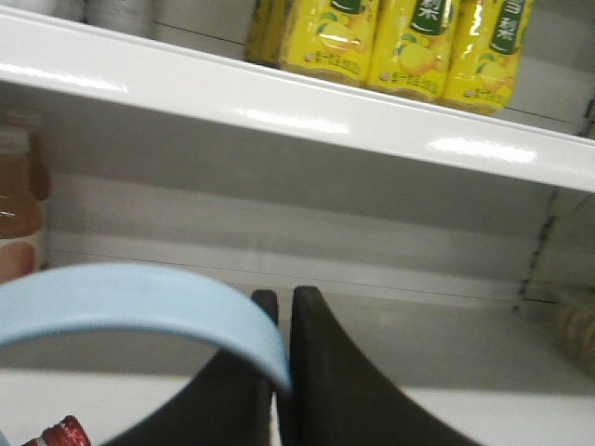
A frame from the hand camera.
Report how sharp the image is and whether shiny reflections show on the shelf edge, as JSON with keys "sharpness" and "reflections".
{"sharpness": "soft and somewhat blurry", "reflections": true}
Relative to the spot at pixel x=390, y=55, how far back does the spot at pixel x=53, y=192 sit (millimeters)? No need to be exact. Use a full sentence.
The depth of the spot at pixel x=53, y=192 minus the depth of the spot at pixel x=390, y=55 comes out to 253 mm.
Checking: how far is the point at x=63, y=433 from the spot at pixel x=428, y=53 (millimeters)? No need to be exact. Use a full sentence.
The real-world distance between the point at x=63, y=433 and the spot at pixel x=428, y=53 is approximately 360 mm.
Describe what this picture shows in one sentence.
A close, upward view of white shelving with yellow fruit-decorated cartons on an upper shelf, a blurry brownish container at the left, and a pale blue curved object and dark gripper-like parts in the foreground.
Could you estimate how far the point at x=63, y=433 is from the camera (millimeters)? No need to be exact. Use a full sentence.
The point at x=63, y=433 is at a depth of 297 mm.
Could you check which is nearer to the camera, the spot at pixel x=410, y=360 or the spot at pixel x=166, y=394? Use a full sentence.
Looking at the spot at pixel x=410, y=360 and the spot at pixel x=166, y=394, what sits nearer the lens is the spot at pixel x=166, y=394.
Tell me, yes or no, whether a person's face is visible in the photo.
No, no face is visible.
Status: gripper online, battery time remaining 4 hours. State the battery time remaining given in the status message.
The battery time remaining is 4 hours.
